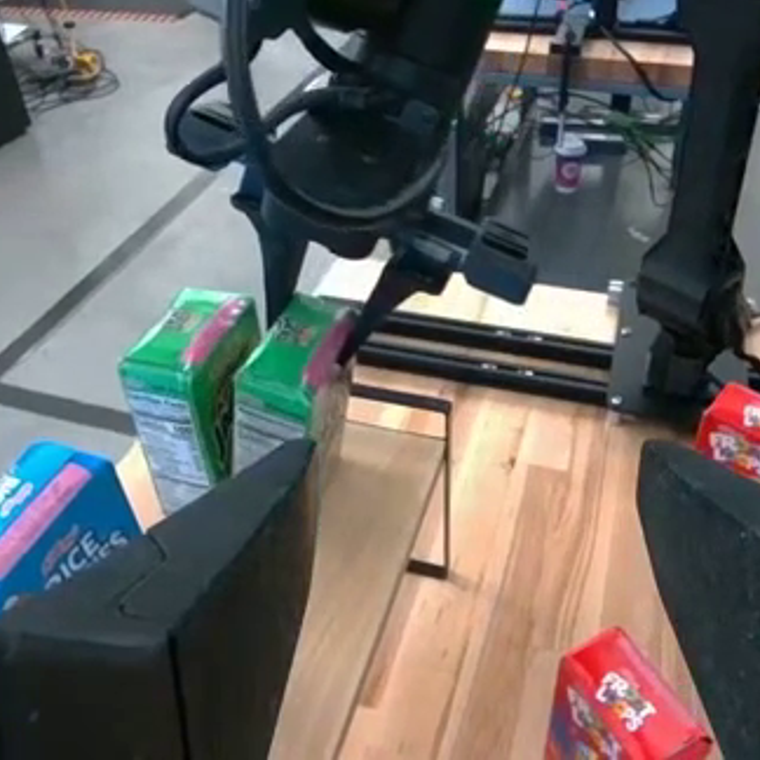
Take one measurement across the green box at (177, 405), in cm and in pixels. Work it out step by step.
Actual size ~ 11.8 cm
Opposite edges: (159, 496), (201, 292)
Size in the image = sqrt((201 - 159)**2 + (496 - 292)**2) = 208 px
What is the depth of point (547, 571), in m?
0.586
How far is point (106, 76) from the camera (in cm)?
394.6
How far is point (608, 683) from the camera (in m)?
0.386
